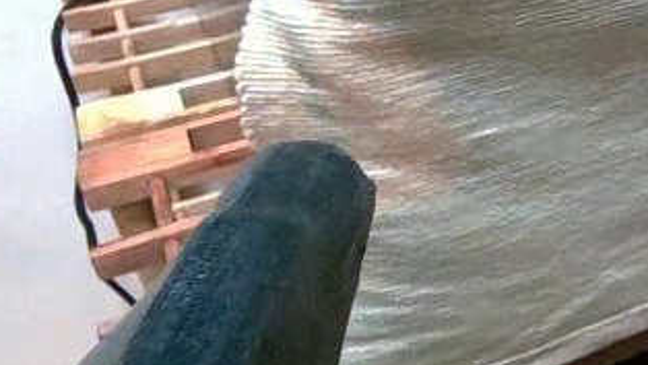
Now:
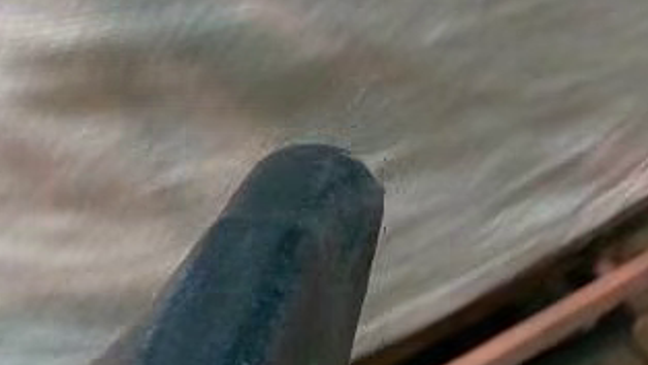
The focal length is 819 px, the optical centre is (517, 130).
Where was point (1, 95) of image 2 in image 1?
[339, 43]
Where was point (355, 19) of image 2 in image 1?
out of view
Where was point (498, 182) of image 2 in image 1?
out of view
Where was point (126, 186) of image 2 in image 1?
[444, 140]
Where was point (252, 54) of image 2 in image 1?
[574, 7]
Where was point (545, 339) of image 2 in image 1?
out of view
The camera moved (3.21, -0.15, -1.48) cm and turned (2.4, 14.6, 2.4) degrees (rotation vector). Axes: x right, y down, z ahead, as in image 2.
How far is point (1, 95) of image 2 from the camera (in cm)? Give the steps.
Match in image 1: (339, 43)
Lens distortion: small
Corrected for the turn = (339, 43) rotated by (-2.4, -14.6, -2.4) degrees = (100, 84)
Disparity in x = 100 - 1 = 99 px
Pixels from centre = 100 - 517 = -417 px
Depth = (focal length × move right - pixels from centre × move ahead) / disparity = (819 × 3.21 - (-417) × (-1.48)) / 99 = (2628.99 - 617.16) / 99 = 2011.83 / 99 = 20.3 cm
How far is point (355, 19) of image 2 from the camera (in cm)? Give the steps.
Match in image 1: out of view, so can't triangulate
Estimated depth ≈ 23.8 cm
